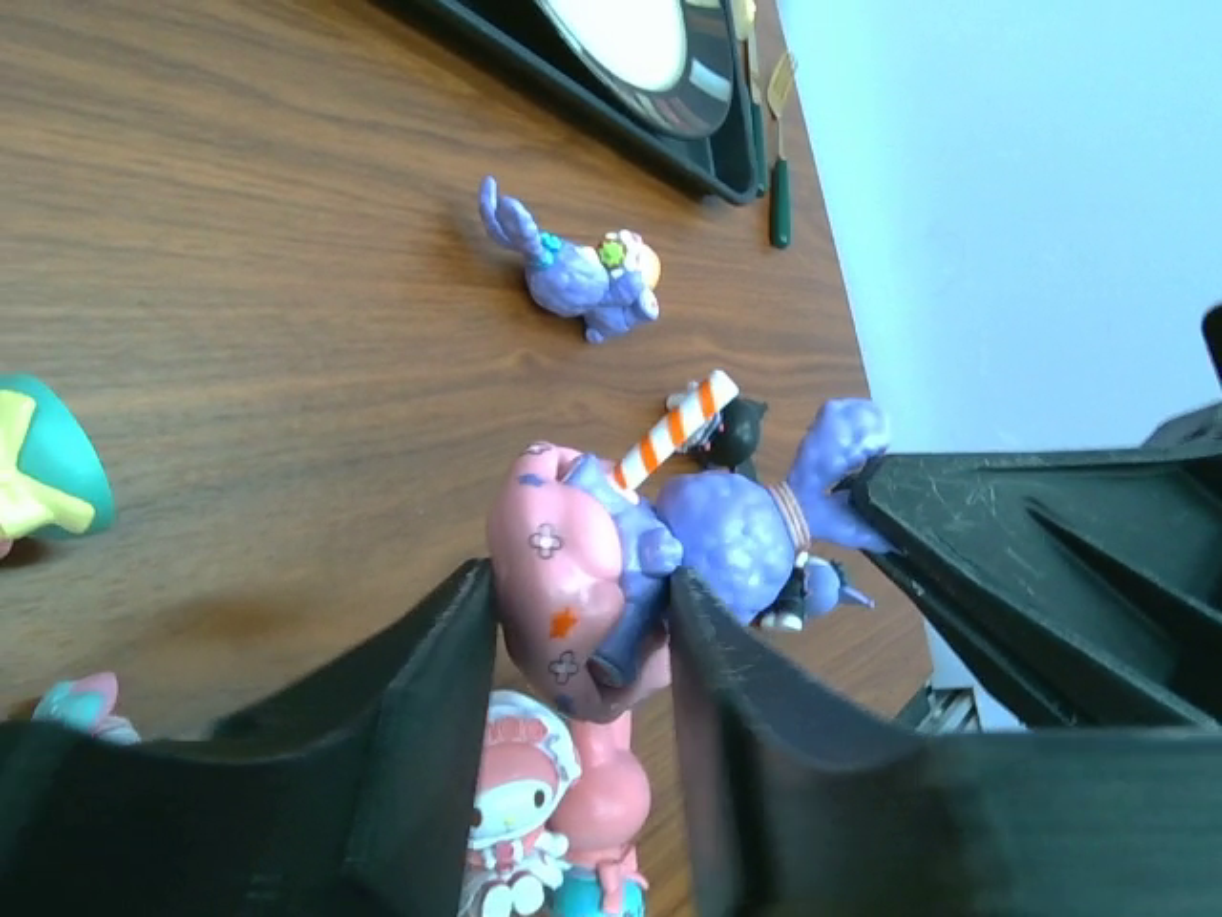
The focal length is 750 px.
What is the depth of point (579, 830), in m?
0.23
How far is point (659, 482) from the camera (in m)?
0.36
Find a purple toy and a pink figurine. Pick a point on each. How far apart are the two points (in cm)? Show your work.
Purple toy: pixel (604, 281), depth ≈ 30.1 cm
Pink figurine: pixel (527, 765), depth ≈ 21.5 cm
Gap across the image ≈ 16.2 cm
Depth gap = 30.1 - 21.5 = 8.6 cm
Straight-line distance = sqrt(gap across the image^2 + depth gap^2) = sqrt(16.2^2 + 8.6^2) = 18.3 cm
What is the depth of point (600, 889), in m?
0.24
